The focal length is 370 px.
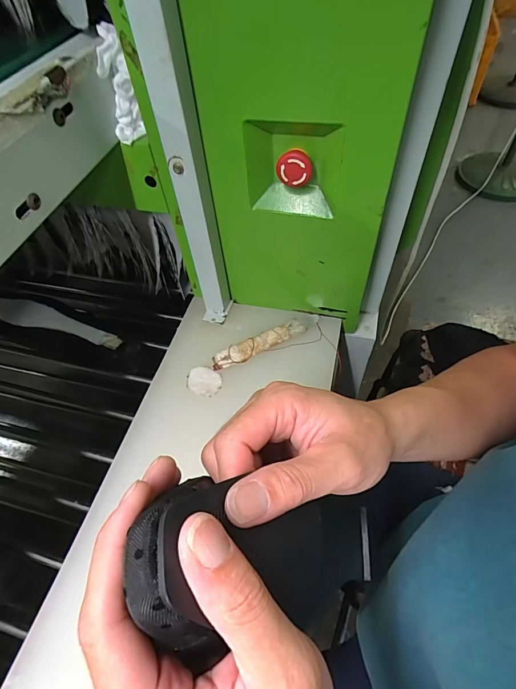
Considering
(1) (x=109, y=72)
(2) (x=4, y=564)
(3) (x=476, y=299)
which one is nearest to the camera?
(1) (x=109, y=72)

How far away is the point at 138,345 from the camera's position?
609 millimetres

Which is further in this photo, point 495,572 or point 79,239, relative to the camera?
point 79,239

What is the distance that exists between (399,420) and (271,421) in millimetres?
101

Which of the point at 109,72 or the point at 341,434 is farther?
the point at 109,72

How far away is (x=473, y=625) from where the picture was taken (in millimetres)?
243

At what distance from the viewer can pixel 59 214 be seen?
557 millimetres

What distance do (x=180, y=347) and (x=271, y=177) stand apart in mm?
257

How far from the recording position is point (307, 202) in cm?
42.3

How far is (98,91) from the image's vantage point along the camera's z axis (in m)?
0.370

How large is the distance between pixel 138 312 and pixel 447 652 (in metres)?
0.585

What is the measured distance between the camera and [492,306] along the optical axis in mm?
1463

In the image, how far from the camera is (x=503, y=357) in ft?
1.195

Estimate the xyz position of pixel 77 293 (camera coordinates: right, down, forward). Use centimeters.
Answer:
(-30.3, -8.5, 62.4)

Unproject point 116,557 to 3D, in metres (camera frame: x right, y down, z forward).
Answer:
(-0.057, 0.086, 0.150)

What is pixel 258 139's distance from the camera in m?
0.383

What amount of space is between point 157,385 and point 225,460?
0.322m

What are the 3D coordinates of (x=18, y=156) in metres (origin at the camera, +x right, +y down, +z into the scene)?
(-0.191, -0.150, 0.297)

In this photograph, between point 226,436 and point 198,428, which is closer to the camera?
point 226,436

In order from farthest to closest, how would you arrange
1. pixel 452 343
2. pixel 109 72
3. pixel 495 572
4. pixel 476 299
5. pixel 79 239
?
pixel 476 299 → pixel 452 343 → pixel 79 239 → pixel 109 72 → pixel 495 572

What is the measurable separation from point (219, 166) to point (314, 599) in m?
0.471

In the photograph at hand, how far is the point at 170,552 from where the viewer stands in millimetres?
144

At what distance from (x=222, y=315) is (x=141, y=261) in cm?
15.7
